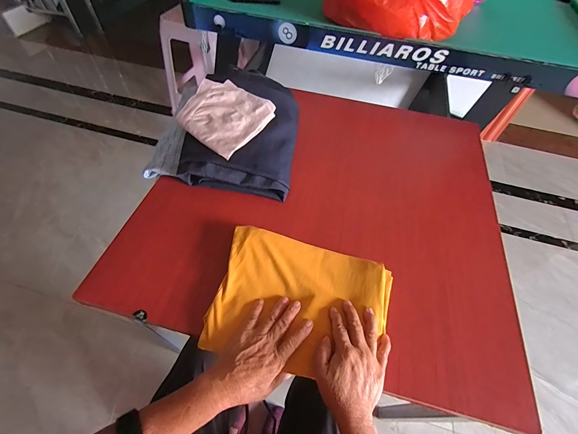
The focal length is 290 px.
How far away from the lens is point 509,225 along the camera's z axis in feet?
4.159

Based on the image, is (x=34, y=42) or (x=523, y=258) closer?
(x=523, y=258)

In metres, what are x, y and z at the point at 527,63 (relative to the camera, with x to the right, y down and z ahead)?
(0.614, -0.394, 0.736)

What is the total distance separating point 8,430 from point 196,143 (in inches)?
36.54

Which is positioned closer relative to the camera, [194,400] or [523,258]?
[194,400]

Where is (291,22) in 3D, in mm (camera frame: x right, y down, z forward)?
(7, -552, 814)

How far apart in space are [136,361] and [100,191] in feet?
2.498

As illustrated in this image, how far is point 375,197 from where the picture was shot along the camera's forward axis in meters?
0.603

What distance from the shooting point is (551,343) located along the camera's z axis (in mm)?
982

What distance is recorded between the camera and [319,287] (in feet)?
1.523

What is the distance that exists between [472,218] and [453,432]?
669 millimetres

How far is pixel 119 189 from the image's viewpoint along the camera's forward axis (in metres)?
1.265

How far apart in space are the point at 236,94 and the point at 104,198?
942mm

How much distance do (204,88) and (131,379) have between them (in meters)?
0.843

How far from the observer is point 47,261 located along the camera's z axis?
1046 mm

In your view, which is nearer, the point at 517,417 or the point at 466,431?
the point at 517,417

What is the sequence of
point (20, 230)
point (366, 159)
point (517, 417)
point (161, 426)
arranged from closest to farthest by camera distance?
1. point (161, 426)
2. point (517, 417)
3. point (366, 159)
4. point (20, 230)

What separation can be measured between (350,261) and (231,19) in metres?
0.811

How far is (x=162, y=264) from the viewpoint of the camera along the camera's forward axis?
1.599 ft

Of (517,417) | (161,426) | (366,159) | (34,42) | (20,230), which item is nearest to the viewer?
(161,426)

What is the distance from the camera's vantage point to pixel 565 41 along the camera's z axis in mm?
793

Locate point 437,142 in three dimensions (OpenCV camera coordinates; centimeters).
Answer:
(37.5, -18.9, 72.2)

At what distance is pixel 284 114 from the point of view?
65.4 centimetres
